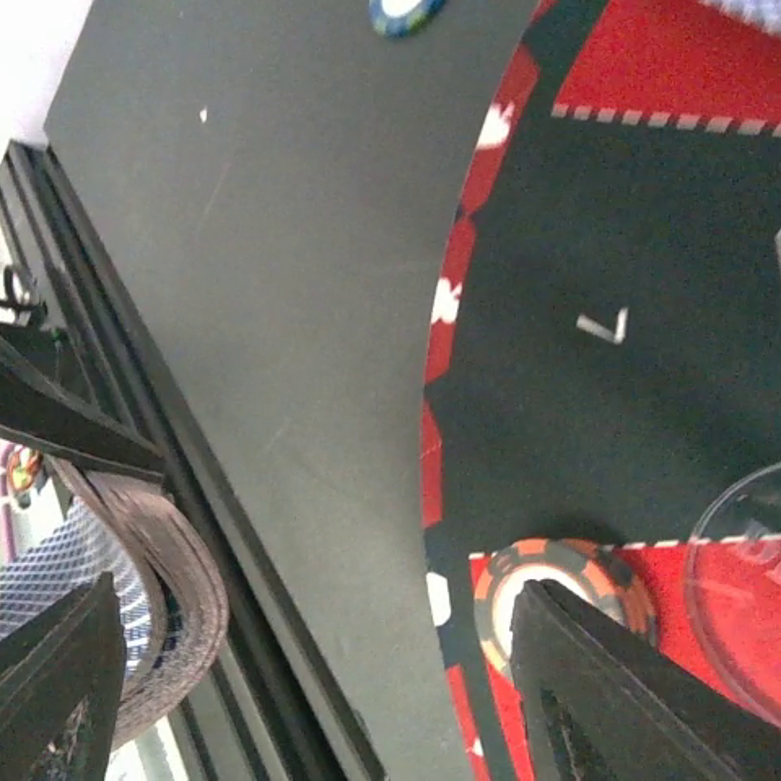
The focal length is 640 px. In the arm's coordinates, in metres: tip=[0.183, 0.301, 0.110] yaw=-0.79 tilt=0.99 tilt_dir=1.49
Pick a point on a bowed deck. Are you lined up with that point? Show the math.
Bowed deck: pixel (152, 625)
Going straight down, the gripper lands at: (573, 585)
Error right in the picture: about -0.028 m
Error up in the picture: about -0.003 m
Picture right, in the arm's axes = (cos(yaw), sin(yaw)) = (cos(-0.79), sin(-0.79)) = (0.704, -0.710)
Picture up, in the arm's axes = (-sin(yaw), cos(yaw)) = (0.710, 0.704)
Move = error right * picture right + error up * picture up = -0.028 * (0.704, -0.710) + (-0.003) * (0.710, 0.704) = (-0.022, 0.018) m
Goal = tip + move = (0.183, 0.301) + (-0.022, 0.018) = (0.161, 0.319) m
Length of the move = sqrt((-0.022)^2 + 0.018^2) = 0.028 m
Lined up (within 0.02 m)? 0.028 >= 0.02, so no
